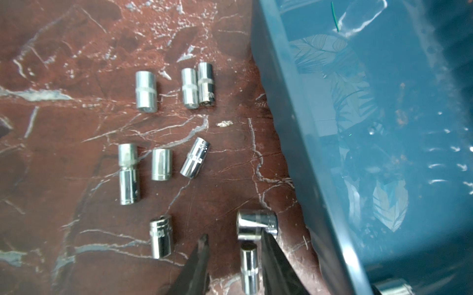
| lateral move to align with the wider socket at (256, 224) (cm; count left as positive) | -1.3 |
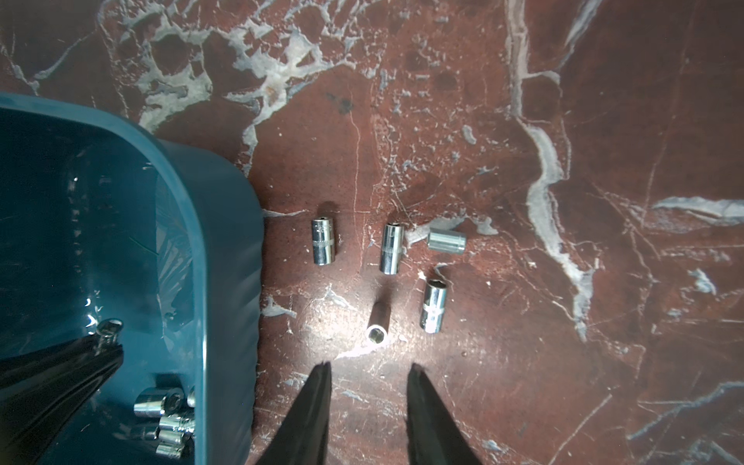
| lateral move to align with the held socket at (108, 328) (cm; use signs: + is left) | 16.2 |
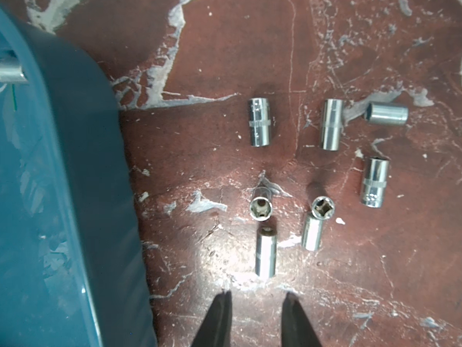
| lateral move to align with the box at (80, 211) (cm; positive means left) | 6.9 |
